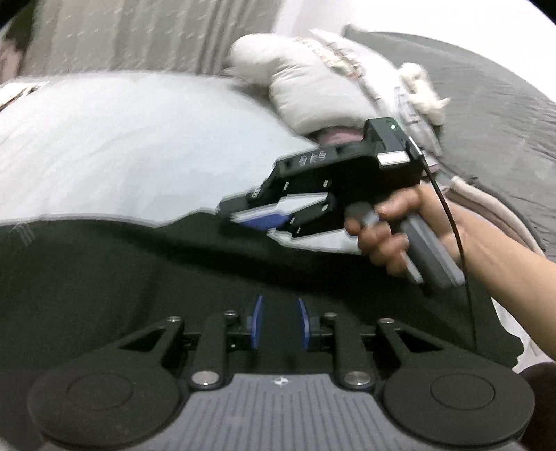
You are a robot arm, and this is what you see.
1. Estimate the distance between the camera and point (267, 258). I need it in cm.
It's roughly 22.6 cm from the lens.
2. Say the depth of point (371, 223). I need it in cm.
Its depth is about 20.2 cm.
3. How far does the camera sit from point (375, 83) in cm?
Point (375, 83) sits about 66.0 cm away.
4. What's the distance from my viewpoint to point (419, 423) in cm?
Approximately 4.0 cm.
5. Distance of point (377, 332) from the lens in cm?
It's 8.8 cm away.
6. From this vantage point, how far off is point (338, 238) in cm?
Close to 36.2 cm.
7. Work out how far point (338, 238) is from point (375, 83). I need it in cm.
Best guess: 60.8 cm.
8. Could you tell me how far apart point (267, 258) and point (226, 132) really are in cm?
The distance is about 44.9 cm.
